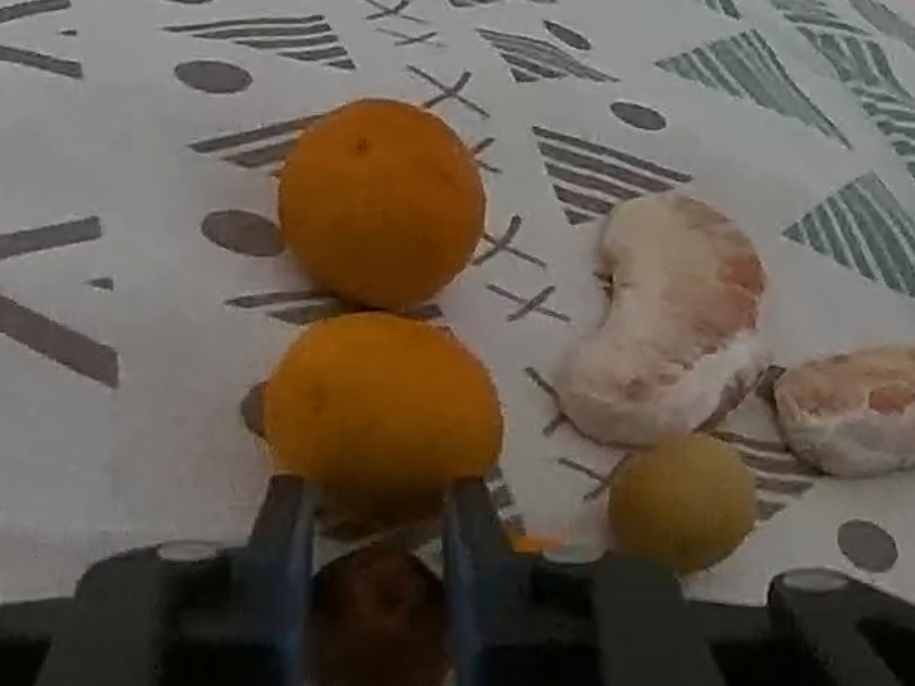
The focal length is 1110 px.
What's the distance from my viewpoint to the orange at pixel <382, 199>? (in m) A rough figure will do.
0.22 m
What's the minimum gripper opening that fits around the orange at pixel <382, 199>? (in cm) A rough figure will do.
4 cm
